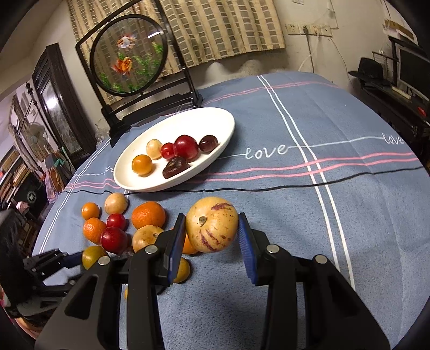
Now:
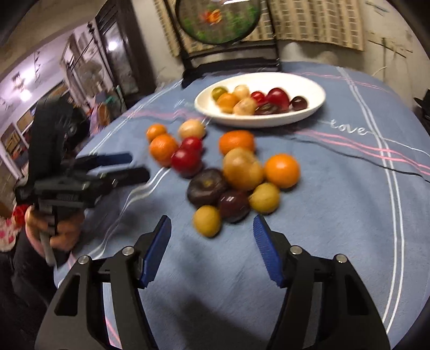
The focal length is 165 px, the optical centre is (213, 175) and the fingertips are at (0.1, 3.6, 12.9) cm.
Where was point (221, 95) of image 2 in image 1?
[134, 160]
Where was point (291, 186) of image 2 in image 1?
[196, 252]
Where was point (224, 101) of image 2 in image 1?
[136, 166]
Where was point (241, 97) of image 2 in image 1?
[153, 153]
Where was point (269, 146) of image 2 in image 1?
[179, 207]
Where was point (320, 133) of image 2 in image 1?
[232, 172]
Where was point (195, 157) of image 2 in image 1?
[118, 235]
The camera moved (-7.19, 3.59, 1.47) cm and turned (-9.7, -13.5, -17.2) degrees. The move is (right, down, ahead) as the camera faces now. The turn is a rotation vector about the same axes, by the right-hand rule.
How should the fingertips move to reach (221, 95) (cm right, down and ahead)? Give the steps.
In image 1: (134, 160)
Lens distortion: too large to triangulate
Depth by eye ≈ 27.3 cm
Right of the camera ≈ 1.5 cm
Down from the camera ≈ -14.3 cm
Offset = (right, down, depth) − fingertips = (1.5, -14.3, 27.3) − (0.1, 3.6, 12.9) = (1.4, -17.9, 14.4) cm
If I closed now, would that point be between the fingertips? no
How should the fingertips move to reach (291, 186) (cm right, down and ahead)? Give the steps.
In image 1: (196, 252)
Lens distortion: too large to triangulate
Depth by eye ≈ 14.9 cm
Right of the camera ≈ 7.6 cm
Down from the camera ≈ 1.0 cm
Offset = (right, down, depth) − fingertips = (7.6, 1.0, 14.9) − (0.1, 3.6, 12.9) = (7.5, -2.6, 2.0) cm
If I closed now, would that point be between the fingertips? no
